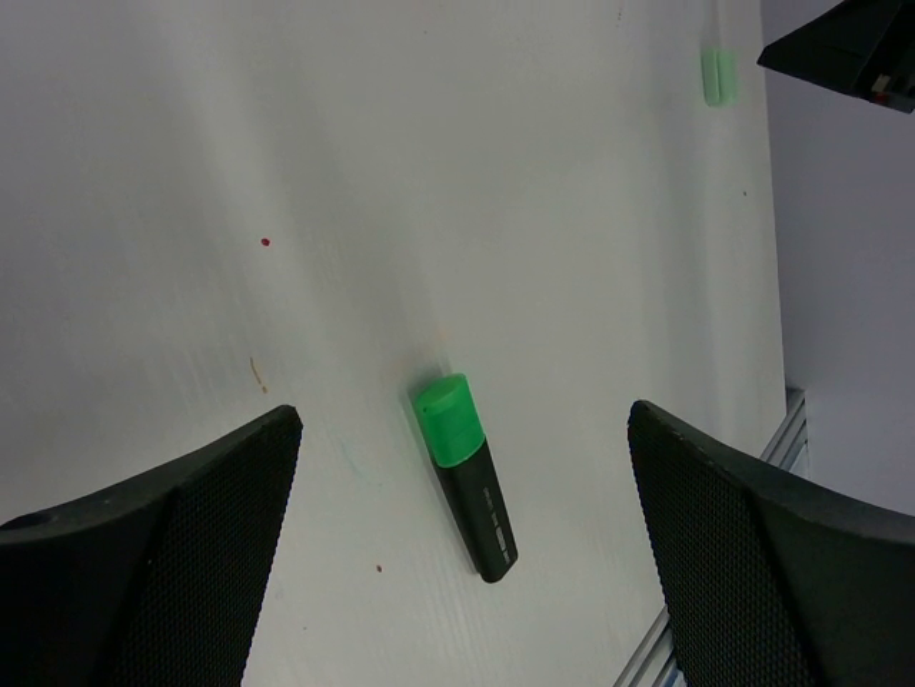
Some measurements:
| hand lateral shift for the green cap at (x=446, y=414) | 0.6 cm to the left |
